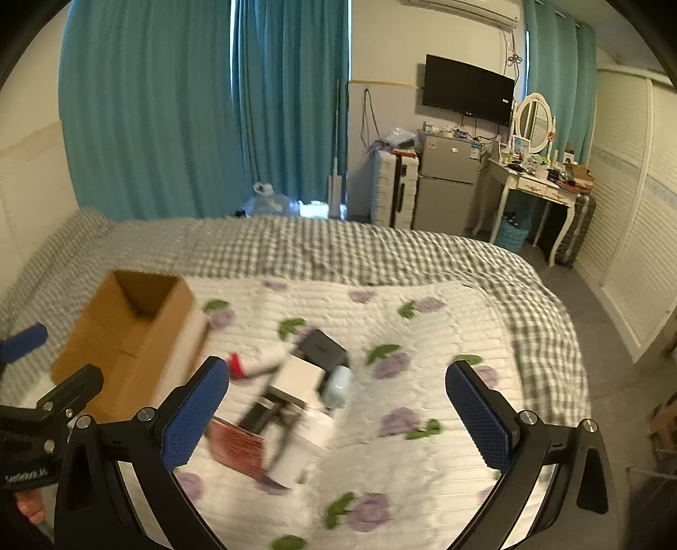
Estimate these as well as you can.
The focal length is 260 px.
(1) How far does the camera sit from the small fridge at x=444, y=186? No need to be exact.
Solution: 1.60 meters
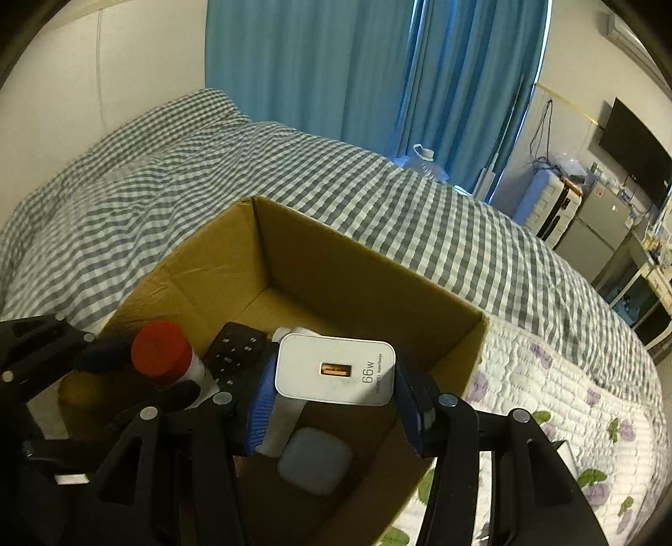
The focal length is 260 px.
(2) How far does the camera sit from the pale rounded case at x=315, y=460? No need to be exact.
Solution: 0.15 meters
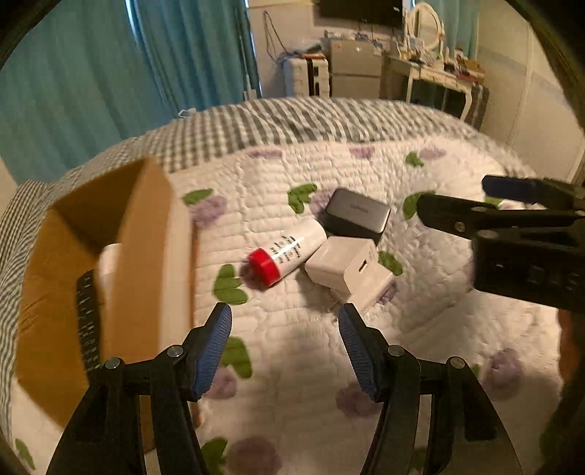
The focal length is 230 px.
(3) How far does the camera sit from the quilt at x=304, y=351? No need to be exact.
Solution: 0.18 meters
